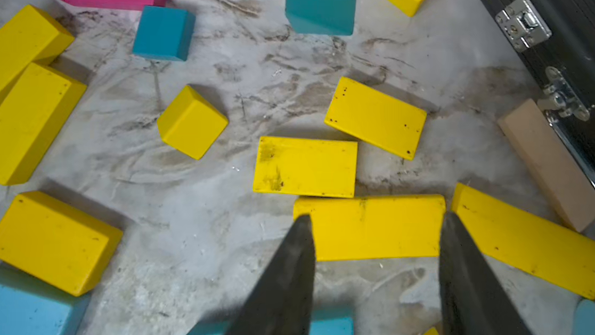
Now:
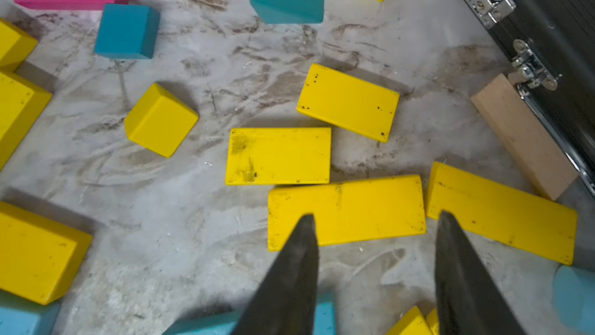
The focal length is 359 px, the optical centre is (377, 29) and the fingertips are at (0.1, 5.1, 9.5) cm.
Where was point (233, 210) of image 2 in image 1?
[258, 216]
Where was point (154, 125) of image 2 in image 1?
[187, 128]
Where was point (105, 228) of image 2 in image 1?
[134, 224]
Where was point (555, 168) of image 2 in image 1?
[581, 199]
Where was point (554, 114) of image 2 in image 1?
[583, 144]
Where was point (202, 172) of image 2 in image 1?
[229, 176]
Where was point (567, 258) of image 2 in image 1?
[590, 292]
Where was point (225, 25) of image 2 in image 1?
[257, 32]
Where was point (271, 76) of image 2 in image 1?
[300, 86]
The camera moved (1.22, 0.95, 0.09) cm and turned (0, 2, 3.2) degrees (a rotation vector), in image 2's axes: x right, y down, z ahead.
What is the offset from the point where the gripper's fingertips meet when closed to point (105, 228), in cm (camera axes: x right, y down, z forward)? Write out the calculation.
Same point in image 1: (134, 224)
Lens distortion: small
Without the rotation = (134, 224) rotated by (0, -2, -3.2) degrees = (127, 243)
Shift in x = 127 - 105 = 22 px
Pixels from centre = 127 - 377 = -250 px
Depth = (focal length * move right - pixels from centre * move ahead) / shift = (359 * 1.22 - (-250) * 0.09) / 22 = (437.98 - (-22.5)) / 22 = 460.48 / 22 = 20.9 cm
Right of the camera ≈ -15.9 cm
Down from the camera ≈ 10.8 cm
Offset = (right, down, depth) - fingertips = (-15.9, 10.8, 20.9) - (0.1, 5.1, 9.5) = (-16.0, 5.7, 11.4) cm
Between the fingers? no
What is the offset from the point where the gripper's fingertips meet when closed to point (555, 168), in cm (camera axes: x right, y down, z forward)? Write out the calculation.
Same point in image 1: (581, 199)
Lens distortion: small
Without the rotation = (581, 199) rotated by (0, -2, -3.2) degrees = (574, 185)
Shift in x = 574 - 555 = 19 px
Pixels from centre = 574 - 377 = 197 px
Depth = (focal length * move right - pixels from centre * move ahead) / shift = (359 * 1.22 - 197 * 0.09) / 19 = (437.98 - 17.73) / 19 = 420.25 / 19 = 22.1 cm
Right of the camera ≈ 11.0 cm
Down from the camera ≈ 8.0 cm
Offset = (right, down, depth) - fingertips = (11.0, 8.0, 22.1) - (0.1, 5.1, 9.5) = (10.9, 2.9, 12.6) cm
Between the fingers? no
